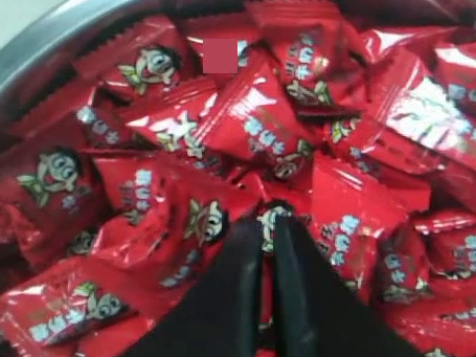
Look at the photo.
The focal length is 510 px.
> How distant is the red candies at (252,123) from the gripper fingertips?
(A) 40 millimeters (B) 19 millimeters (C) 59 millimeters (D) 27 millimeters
A
